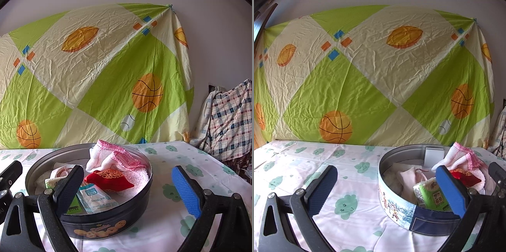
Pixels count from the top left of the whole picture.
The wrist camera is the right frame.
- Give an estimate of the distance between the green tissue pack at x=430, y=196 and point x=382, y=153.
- 30.1 centimeters
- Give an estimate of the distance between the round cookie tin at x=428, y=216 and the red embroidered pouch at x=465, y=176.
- 12.4 centimeters
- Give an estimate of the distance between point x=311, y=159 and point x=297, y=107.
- 24.8 centimeters
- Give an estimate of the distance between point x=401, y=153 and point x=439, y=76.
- 34.3 centimeters
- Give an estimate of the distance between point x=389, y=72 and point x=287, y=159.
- 49.5 centimeters
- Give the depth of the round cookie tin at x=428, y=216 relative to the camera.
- 10.3 centimeters
